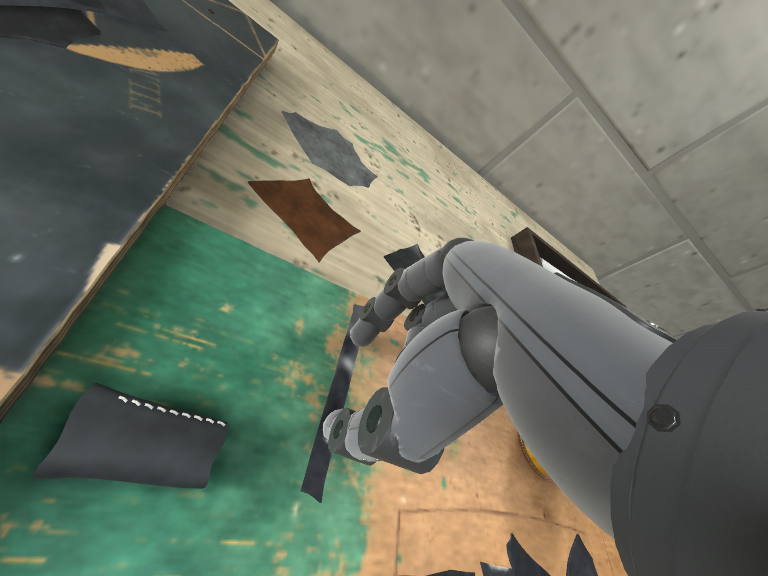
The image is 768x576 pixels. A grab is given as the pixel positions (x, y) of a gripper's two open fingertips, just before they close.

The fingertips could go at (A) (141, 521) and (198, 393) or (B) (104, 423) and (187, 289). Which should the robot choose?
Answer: A

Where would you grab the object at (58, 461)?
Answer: [[108, 525], [176, 380]]

